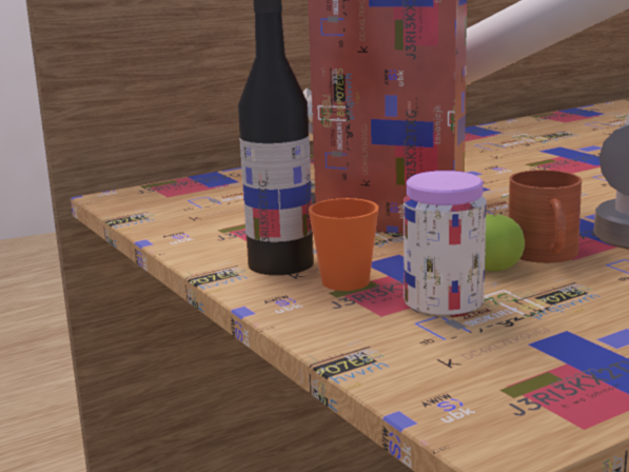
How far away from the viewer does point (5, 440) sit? approximately 218 centimeters
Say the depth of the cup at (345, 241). approximately 97 centimeters
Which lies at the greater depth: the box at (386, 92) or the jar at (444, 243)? the box
